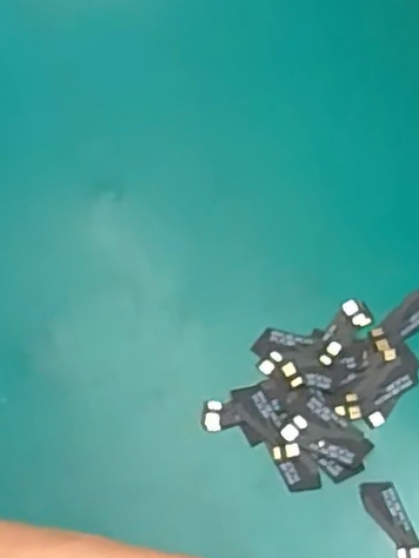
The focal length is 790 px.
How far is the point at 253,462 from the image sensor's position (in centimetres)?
31.4

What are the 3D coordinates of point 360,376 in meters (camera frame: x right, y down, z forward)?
(0.063, 0.041, 0.322)

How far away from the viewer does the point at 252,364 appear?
1.082 ft

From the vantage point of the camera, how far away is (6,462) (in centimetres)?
31.3

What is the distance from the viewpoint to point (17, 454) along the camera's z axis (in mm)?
315

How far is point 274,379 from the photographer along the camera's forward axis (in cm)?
32.4

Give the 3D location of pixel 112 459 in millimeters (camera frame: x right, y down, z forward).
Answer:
(-39, 73, 313)

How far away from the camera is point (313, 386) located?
322 millimetres

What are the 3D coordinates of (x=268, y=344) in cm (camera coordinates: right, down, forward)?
(2.5, 2.8, 33.3)

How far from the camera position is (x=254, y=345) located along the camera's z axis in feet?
1.096

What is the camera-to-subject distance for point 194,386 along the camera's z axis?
0.326 metres

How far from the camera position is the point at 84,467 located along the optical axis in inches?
12.25

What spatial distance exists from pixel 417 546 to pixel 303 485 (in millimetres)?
52
